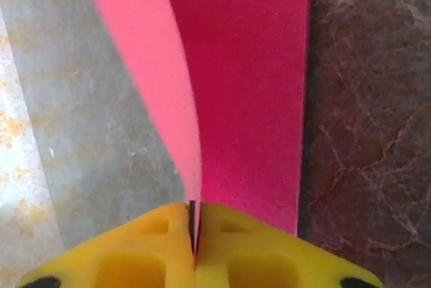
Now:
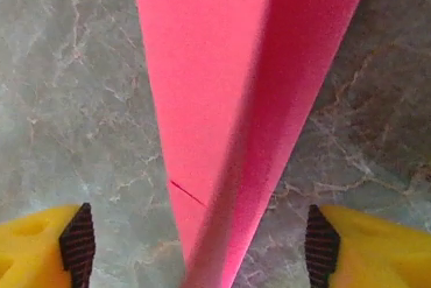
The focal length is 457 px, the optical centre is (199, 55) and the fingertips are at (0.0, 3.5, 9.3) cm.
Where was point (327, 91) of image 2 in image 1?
[374, 146]
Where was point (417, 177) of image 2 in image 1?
out of view
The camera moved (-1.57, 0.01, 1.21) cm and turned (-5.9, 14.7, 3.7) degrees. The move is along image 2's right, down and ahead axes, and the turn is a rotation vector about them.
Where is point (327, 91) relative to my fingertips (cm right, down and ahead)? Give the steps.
Match in image 1: (374, 146)
Lens distortion: small
With the camera's turn undone = (374, 146) rotated by (5.9, -14.7, -3.7) degrees = (251, 87)
Shift in x = 251 - 327 = -76 px
Pixels from centre = 251 - 199 = 52 px
Depth = (focal length × move right - pixels from centre × move ahead) / shift = (457 × (-1.57) - 52 × 1.21) / (-76) = (-717.49 - 62.92) / (-76) = -780.41 / (-76) = 10.3 cm
Right of the camera = (x - centre x) × depth / focal length = (327 - 199) × 10.3 / 457 = 2.9 cm
Down from the camera = (y - centre y) × depth / focal length = (91 - 55) × 10.3 / 457 = 0.8 cm
Offset = (right, down, depth) - fingertips = (2.9, 0.8, 10.3) - (0.0, 3.5, 9.3) = (2.9, -2.7, 1.0) cm
Between the fingers? no
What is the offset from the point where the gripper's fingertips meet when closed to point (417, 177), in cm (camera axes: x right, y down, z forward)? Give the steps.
Match in image 1: out of view, so can't triangulate
Depth ≈ 9.6 cm
Right of the camera = (x - centre x) × depth / focal length = (417 - 199) × 9.6 / 457 = 4.6 cm
Down from the camera = (y - centre y) × depth / focal length = (177 - 55) × 9.6 / 457 = 2.6 cm
Offset = (right, down, depth) - fingertips = (4.6, 2.6, 9.6) - (0.0, 3.5, 9.3) = (4.6, -0.9, 0.3) cm
Between the fingers? maybe
